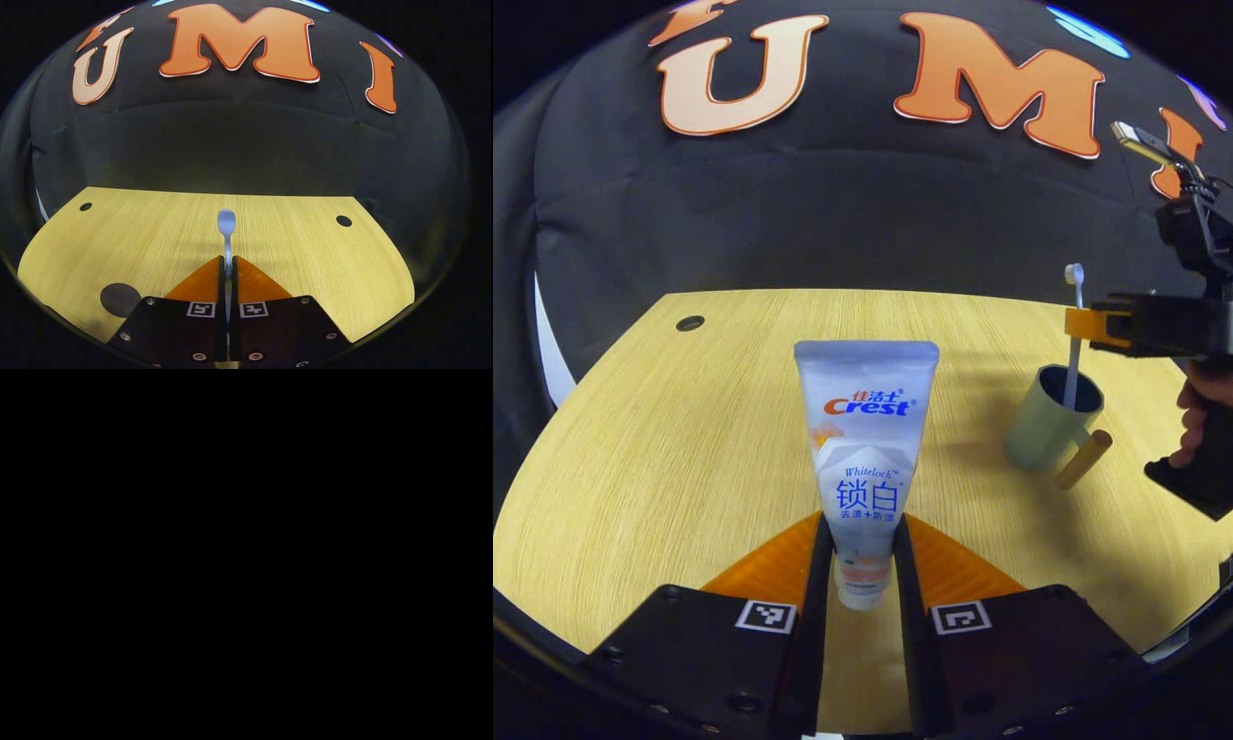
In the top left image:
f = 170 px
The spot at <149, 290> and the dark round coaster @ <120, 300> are 58 mm apart.
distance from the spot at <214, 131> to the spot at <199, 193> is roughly 194 mm
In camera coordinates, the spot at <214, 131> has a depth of 391 mm.
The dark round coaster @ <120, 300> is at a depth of 135 mm.
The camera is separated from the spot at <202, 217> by 359 mm.
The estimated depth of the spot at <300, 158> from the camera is 434 mm.
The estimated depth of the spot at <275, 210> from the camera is 407 mm.
